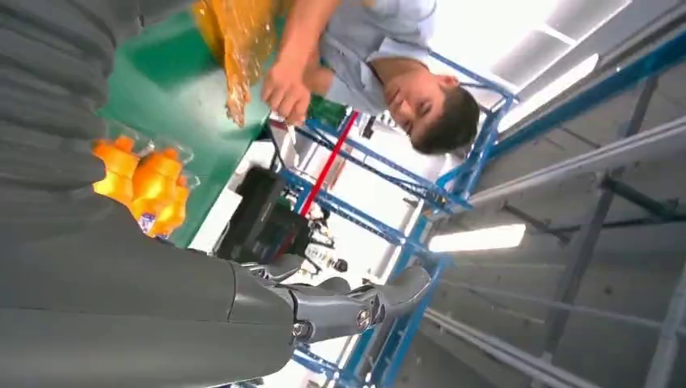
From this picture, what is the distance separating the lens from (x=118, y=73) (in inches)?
15.50

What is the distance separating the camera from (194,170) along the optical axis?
2.309 ft

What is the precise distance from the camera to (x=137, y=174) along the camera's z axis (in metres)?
0.477

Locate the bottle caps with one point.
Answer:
(149, 190)
